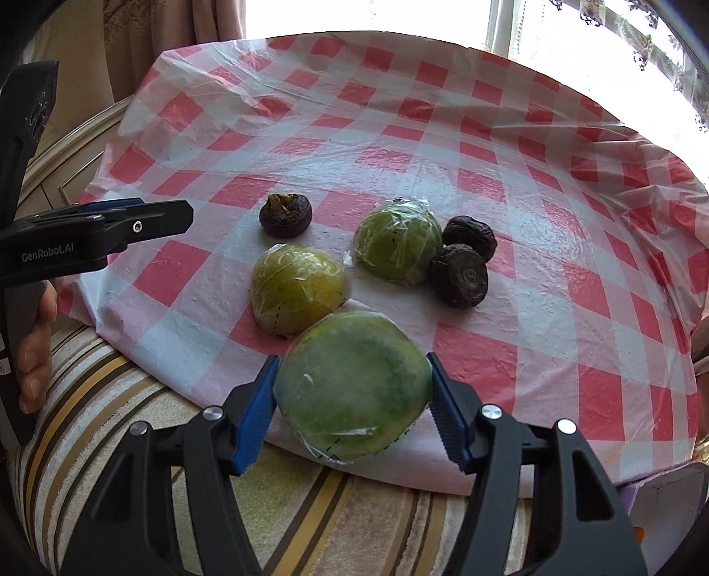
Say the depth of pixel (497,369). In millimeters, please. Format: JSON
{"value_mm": 140}
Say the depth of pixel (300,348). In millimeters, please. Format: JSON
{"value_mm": 105}
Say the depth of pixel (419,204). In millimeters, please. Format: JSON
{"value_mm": 170}
